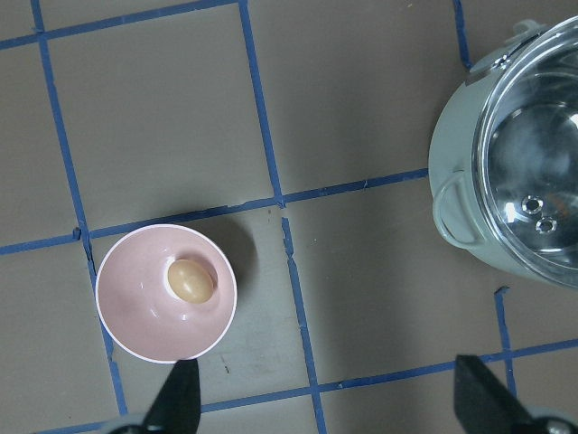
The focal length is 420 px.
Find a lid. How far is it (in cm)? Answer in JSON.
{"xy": [526, 135], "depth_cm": 45.0}
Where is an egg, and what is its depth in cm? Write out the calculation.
Position in the image: (190, 279)
Opposite edges: (172, 263), (208, 299)
Span in the image = √((208 - 172)² + (299 - 263)²) = 51 px
True span ≈ 5.7 cm
Depth = focal length × true span / span in the image = 420 × 5.7 / 51 = 46.9 cm
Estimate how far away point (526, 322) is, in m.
0.506
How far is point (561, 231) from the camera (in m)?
0.447
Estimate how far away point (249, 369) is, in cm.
51.4
